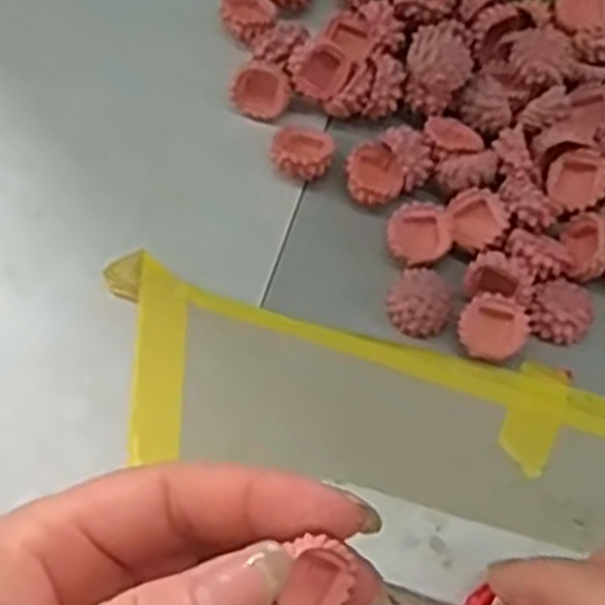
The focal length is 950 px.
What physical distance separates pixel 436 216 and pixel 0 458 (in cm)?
15.0

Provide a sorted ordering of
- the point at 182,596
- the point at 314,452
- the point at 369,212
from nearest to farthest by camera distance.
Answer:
the point at 182,596, the point at 314,452, the point at 369,212

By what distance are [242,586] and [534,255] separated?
0.14 meters

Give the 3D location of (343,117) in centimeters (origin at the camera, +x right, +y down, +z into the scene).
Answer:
(1.3, -6.2, 32.1)

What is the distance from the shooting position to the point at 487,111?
311 mm

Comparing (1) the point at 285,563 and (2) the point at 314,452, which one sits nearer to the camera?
(1) the point at 285,563

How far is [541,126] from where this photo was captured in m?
0.31

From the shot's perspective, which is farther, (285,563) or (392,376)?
(392,376)

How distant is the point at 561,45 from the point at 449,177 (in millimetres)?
57

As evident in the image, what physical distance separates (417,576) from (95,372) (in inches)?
4.34

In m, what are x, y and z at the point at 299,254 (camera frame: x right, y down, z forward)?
(-0.001, -0.015, 0.302)

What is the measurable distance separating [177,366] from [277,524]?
0.09 m

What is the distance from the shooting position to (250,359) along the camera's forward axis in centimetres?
28.4

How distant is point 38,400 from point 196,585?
100 millimetres

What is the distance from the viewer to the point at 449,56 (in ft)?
1.00

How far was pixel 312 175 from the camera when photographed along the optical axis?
1.001 feet

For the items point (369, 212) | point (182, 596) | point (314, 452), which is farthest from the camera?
point (369, 212)

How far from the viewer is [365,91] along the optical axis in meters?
0.31

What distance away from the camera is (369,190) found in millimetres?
301

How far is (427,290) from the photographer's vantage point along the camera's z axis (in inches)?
11.32

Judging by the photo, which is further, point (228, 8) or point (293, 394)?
point (228, 8)

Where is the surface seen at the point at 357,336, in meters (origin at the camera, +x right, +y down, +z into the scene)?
(0.017, 0.010, 0.291)

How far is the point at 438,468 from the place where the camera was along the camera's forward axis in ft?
0.91
